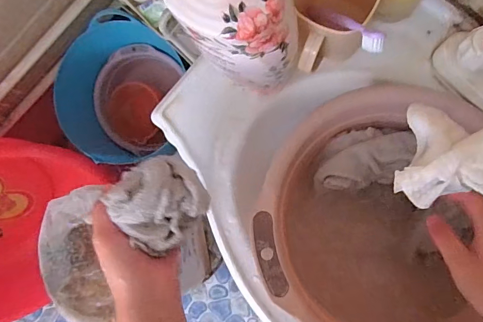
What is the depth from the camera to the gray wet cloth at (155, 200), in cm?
34.6
